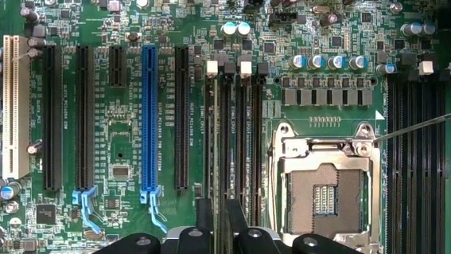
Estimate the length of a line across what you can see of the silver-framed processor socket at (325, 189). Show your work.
True size ~ 7.7 cm
Endpoints: (269, 189), (380, 189)
Size in pixels = 380 - 269 = 111 px
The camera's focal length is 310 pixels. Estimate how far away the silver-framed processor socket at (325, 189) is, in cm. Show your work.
Depth = focal length * true size / size in pixels = 310 * 7.7 / 111 = 21.5 cm
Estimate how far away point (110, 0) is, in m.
0.203
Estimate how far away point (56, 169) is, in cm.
19.6
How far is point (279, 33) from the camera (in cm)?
20.9
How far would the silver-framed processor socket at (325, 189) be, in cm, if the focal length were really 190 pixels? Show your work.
Depth = focal length * true size / size in pixels = 190 * 7.7 / 111 = 13.2 cm
